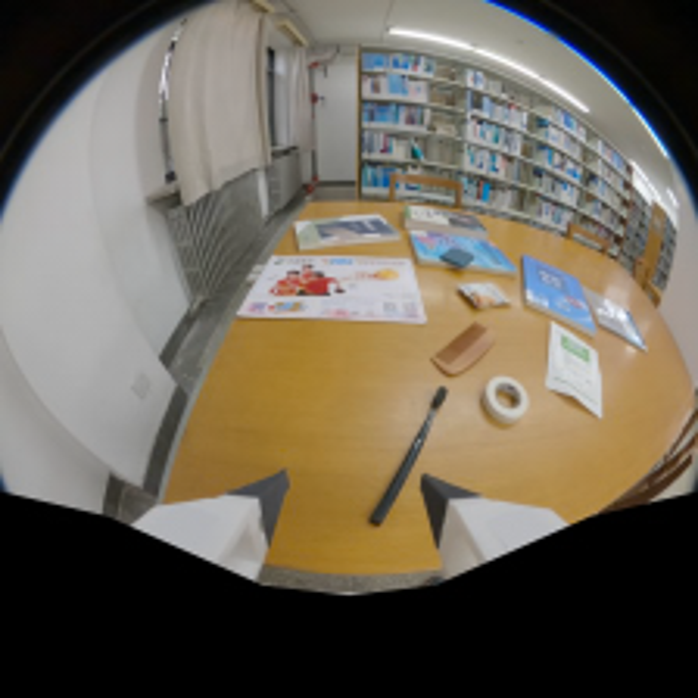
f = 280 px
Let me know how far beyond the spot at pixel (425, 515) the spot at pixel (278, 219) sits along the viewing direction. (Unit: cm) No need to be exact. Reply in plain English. About 268 cm further away.
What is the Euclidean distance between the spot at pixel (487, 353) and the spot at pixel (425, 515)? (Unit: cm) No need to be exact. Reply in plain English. Around 26 cm, point to point.
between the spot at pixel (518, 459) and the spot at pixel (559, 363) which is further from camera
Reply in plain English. The spot at pixel (559, 363) is further away.
